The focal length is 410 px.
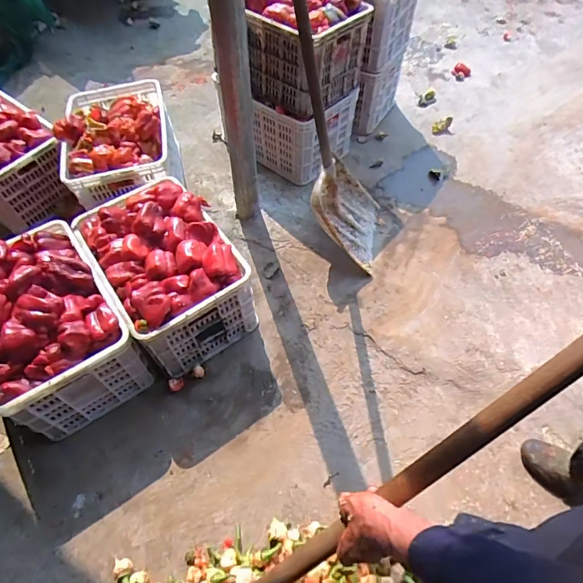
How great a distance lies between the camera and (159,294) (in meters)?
1.04

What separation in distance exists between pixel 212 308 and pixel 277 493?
1.671 feet

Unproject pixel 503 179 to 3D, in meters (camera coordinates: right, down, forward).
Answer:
(0.819, -0.433, 1.601)

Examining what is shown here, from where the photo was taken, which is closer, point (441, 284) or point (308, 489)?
point (308, 489)

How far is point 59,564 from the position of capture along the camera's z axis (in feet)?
3.16

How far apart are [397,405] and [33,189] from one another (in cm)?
134.2

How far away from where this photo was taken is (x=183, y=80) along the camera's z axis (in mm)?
1789

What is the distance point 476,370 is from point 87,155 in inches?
53.33

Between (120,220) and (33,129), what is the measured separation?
48.6 centimetres

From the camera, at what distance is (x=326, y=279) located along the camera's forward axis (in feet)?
4.67

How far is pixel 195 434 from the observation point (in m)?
1.15

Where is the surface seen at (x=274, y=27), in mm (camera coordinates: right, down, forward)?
(-48, -754, 1180)

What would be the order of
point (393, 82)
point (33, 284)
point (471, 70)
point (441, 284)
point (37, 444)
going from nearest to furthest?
1. point (33, 284)
2. point (37, 444)
3. point (441, 284)
4. point (393, 82)
5. point (471, 70)

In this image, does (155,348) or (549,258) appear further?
(549,258)

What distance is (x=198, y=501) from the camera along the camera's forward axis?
1.06 meters

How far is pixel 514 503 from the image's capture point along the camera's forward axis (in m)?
1.06

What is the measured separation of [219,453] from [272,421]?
16.8 centimetres

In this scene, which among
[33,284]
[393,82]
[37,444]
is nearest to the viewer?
[33,284]

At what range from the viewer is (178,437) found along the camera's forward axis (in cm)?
114.2

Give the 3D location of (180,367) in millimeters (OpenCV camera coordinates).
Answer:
(-326, 224, 1211)

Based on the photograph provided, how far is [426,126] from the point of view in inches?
68.37

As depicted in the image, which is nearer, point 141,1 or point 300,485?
point 300,485

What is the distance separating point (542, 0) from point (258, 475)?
236.1cm
